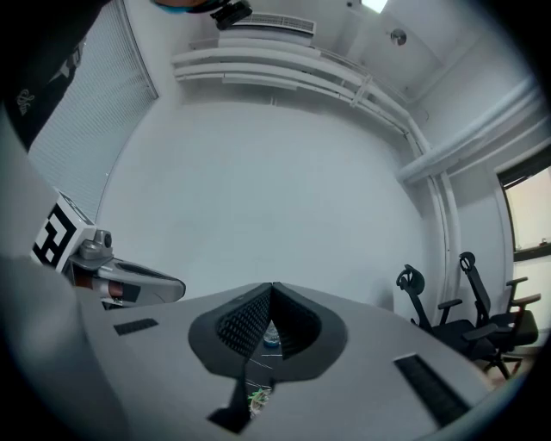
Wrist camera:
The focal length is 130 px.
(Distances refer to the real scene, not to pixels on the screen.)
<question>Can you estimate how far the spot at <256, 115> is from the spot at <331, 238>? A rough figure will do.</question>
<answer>53 in</answer>
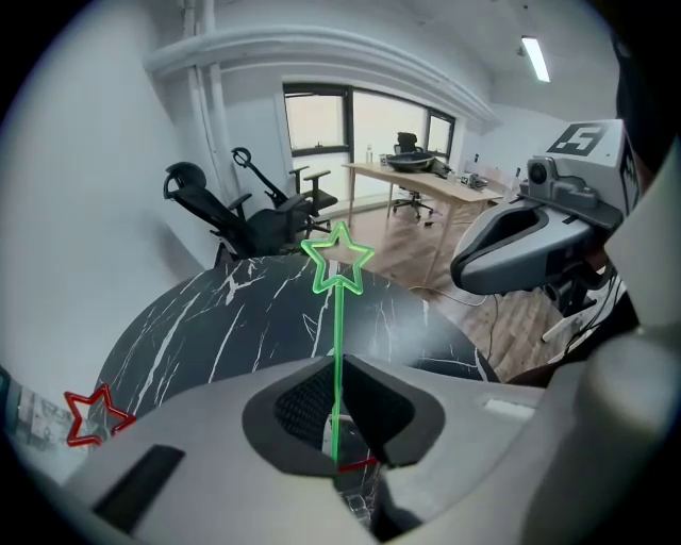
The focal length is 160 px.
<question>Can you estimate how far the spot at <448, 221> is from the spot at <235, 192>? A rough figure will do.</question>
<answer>74 in</answer>
